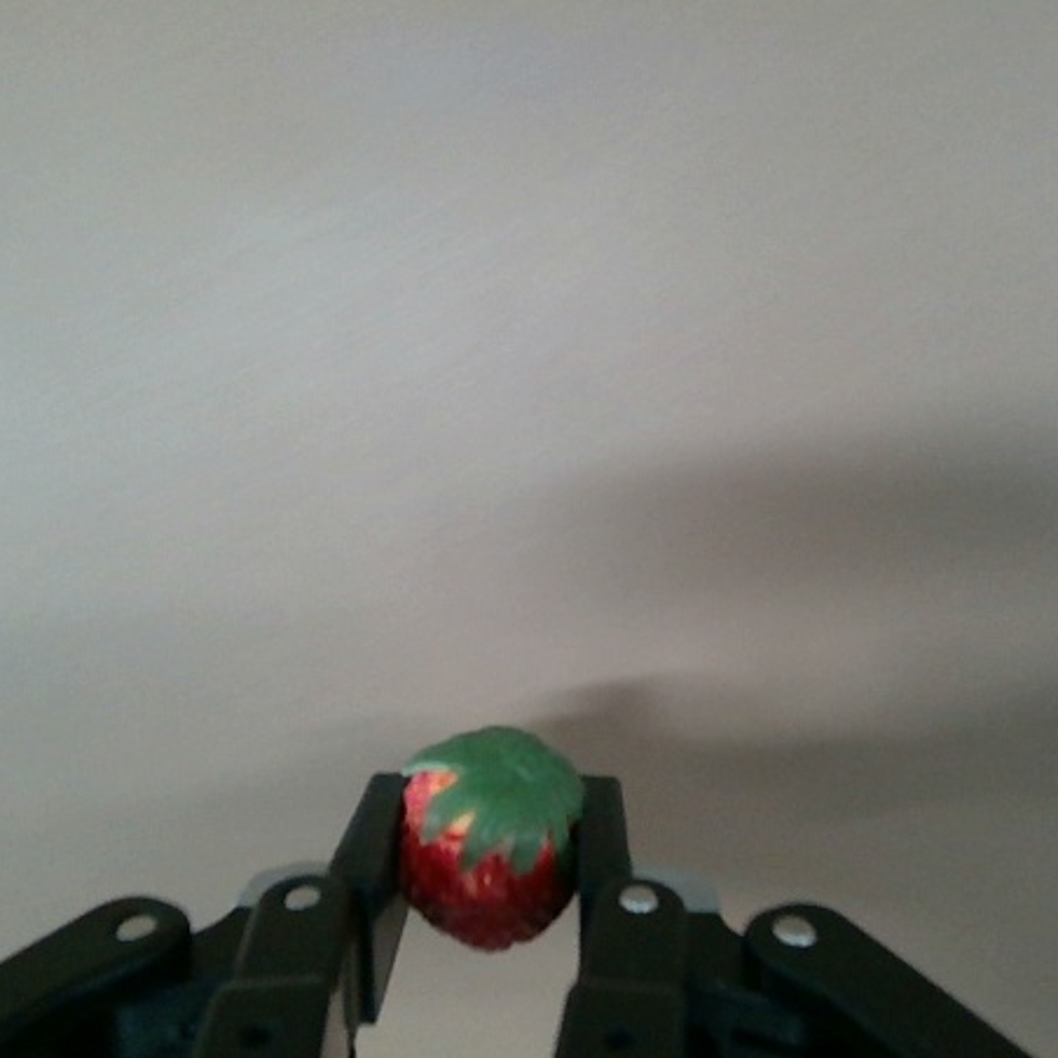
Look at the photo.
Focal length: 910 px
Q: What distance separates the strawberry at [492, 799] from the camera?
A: 135 mm
